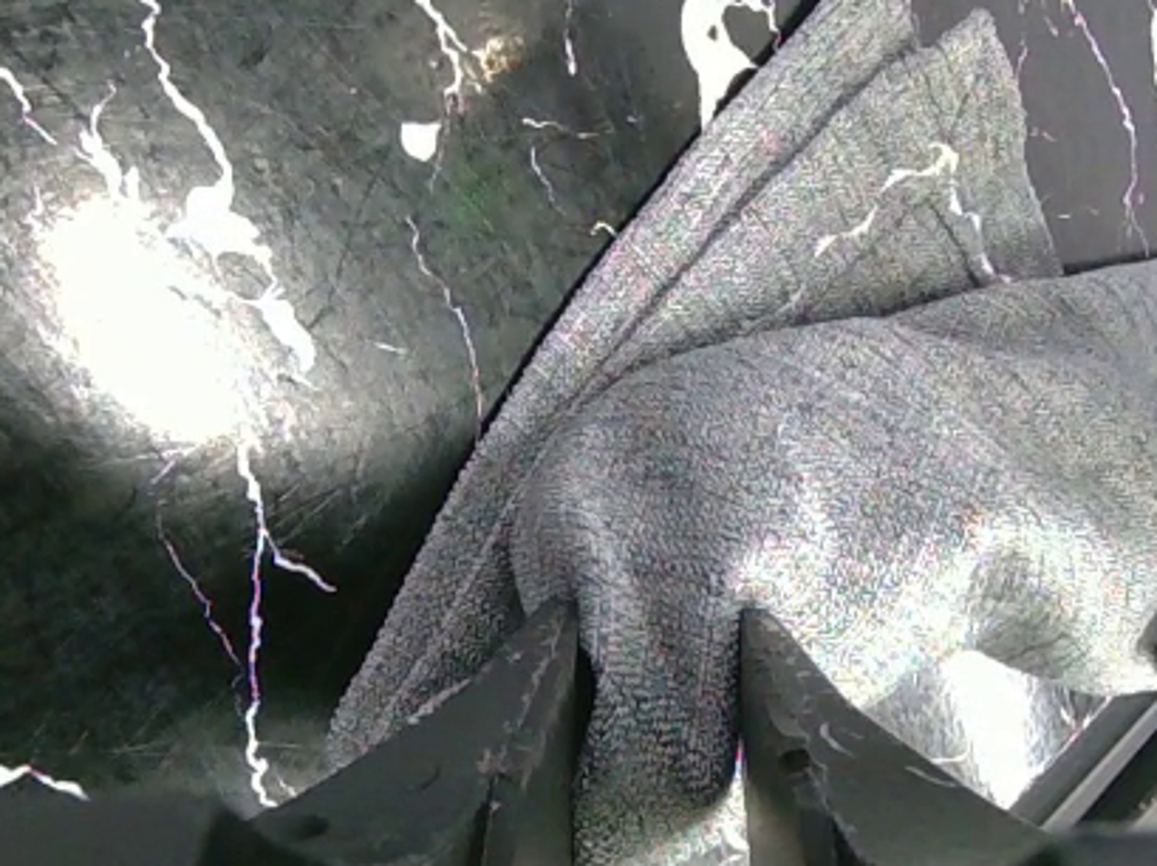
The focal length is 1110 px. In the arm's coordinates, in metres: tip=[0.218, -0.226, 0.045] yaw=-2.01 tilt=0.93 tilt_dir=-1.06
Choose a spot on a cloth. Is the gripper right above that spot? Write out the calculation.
Cloth: pixel (827, 397)
Going straight down, the gripper lands at: (668, 634)
Offset right in the picture ≈ 0.032 m
Offset up in the picture ≈ 0.031 m
Picture right, in the arm's axes = (cos(yaw), sin(yaw)) = (cos(-2.01), sin(-2.01)) = (-0.425, -0.905)
Picture up, in the arm's axes = (-sin(yaw), cos(yaw)) = (0.905, -0.425)
Move = offset right · picture right + offset up · picture up = 0.032 · (-0.425, -0.905) + 0.031 · (0.905, -0.425) = (0.014, -0.042) m
Goal = tip + move = (0.218, -0.226) + (0.014, -0.042) = (0.232, -0.268) m
Distance to move = √(0.014² + (-0.042)²) = 0.044 m
Lined up (within 0.02 m)? 0.044 ≥ 0.02, so no
